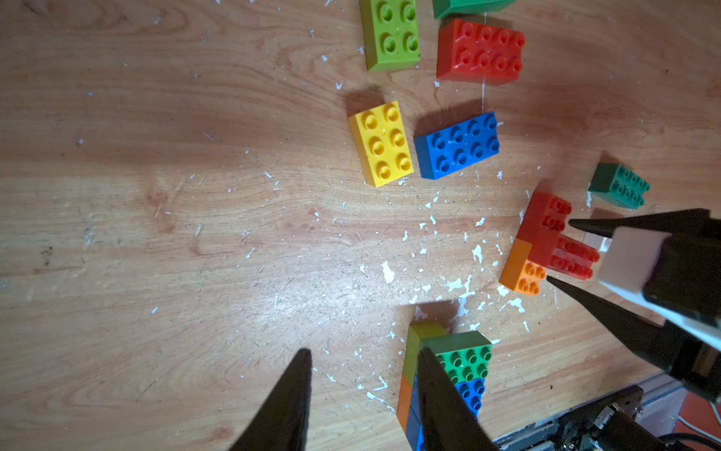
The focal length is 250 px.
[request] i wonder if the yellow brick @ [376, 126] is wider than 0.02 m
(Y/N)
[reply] Y
